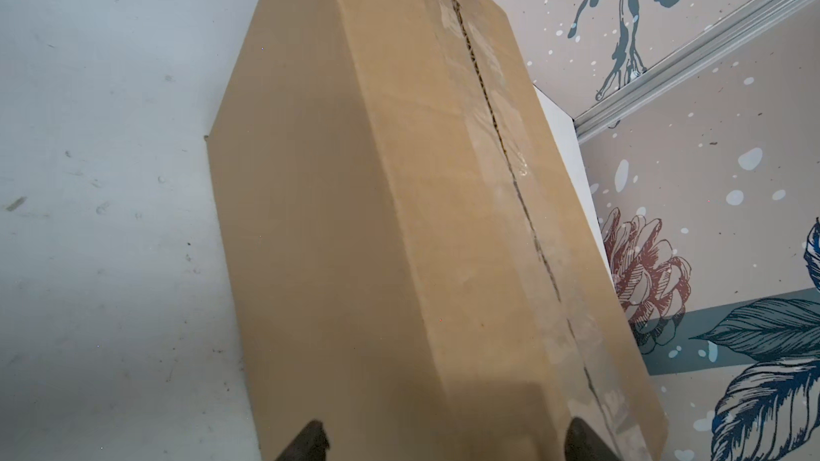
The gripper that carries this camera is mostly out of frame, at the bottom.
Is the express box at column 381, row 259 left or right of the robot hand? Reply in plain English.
To center on the express box at column 381, row 259, the arm must translate left.
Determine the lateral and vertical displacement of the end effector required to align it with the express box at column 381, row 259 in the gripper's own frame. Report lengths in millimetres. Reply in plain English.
The in-plane displacement from the gripper axis to the express box at column 381, row 259 amounts to 16 millimetres to the left and 43 millimetres up.
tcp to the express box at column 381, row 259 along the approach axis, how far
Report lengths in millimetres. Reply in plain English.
Projected onto the approach axis, the distance from the fingertips to the express box at column 381, row 259 comes to 17 millimetres.
